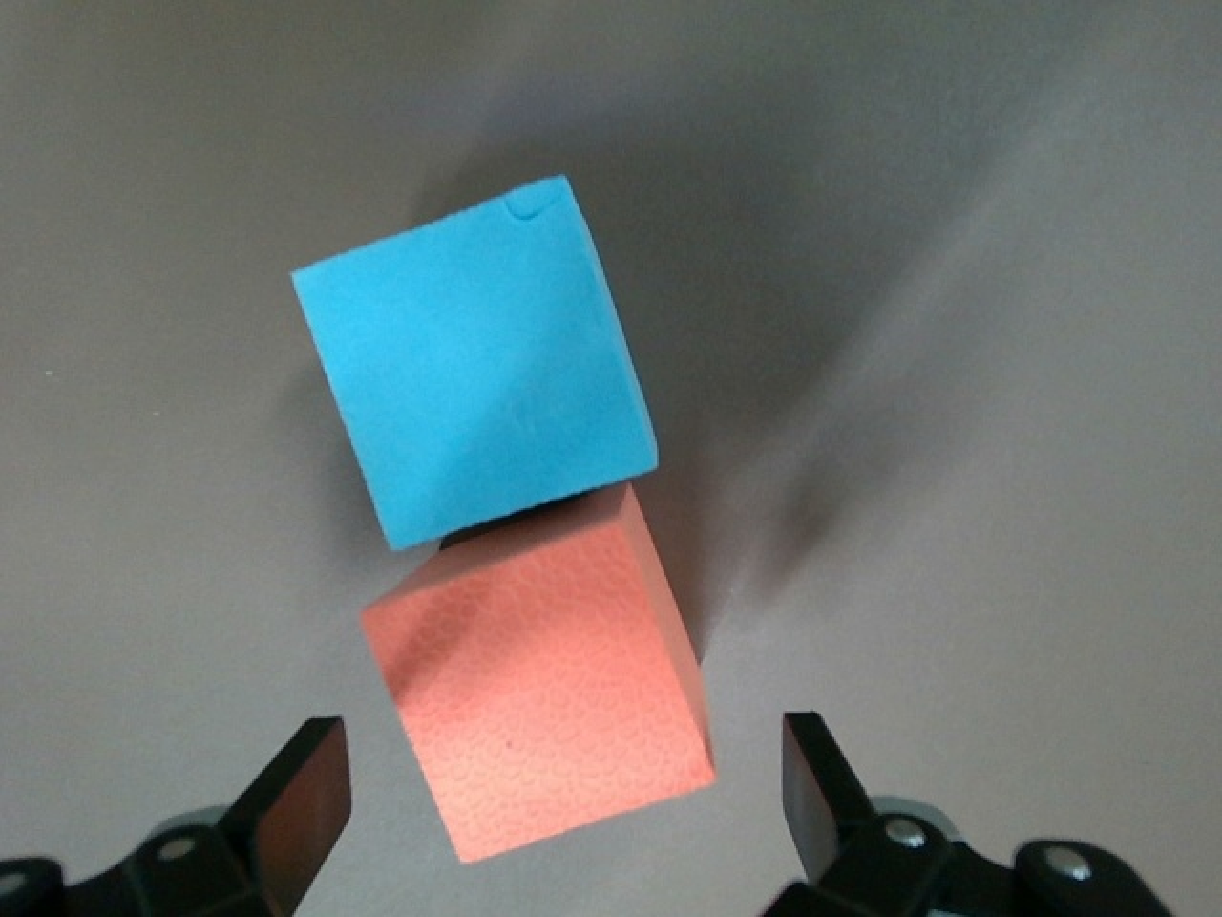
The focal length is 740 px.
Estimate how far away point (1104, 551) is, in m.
0.203
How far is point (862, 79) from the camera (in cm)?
19.2
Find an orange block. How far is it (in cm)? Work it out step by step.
Position in the image: (531, 650)
Endpoints: (488, 532), (595, 819)
Span in pixels = √((595 − 488)² + (819 − 532)²) = 306 px
True span ≈ 6.6 cm
Depth = focal length × true span ÷ span in pixels = 740 × 6.6 ÷ 306 = 16.0 cm
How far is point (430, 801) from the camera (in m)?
0.221
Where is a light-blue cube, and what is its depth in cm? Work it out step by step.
Position in the image: (468, 339)
Endpoints: (429, 224), (529, 507)
Span in pixels = √((529 − 429)² + (507 − 224)²) = 300 px
True span ≈ 5.9 cm
Depth = focal length × true span ÷ span in pixels = 740 × 5.9 ÷ 300 = 14.6 cm
